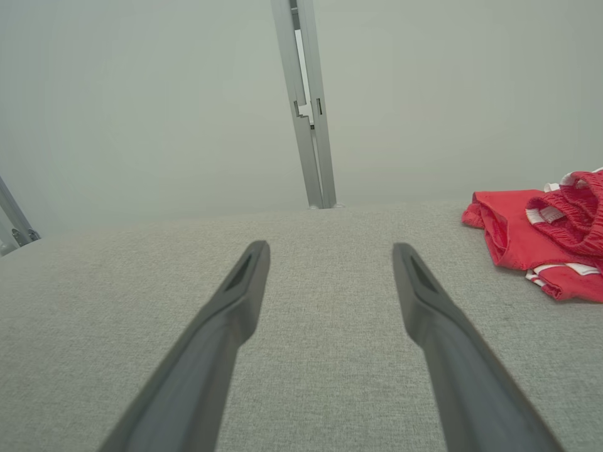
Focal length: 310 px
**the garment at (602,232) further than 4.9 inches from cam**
yes

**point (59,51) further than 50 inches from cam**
no

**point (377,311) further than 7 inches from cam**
yes

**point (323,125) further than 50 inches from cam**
no

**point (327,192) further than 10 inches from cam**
yes

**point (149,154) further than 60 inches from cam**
no

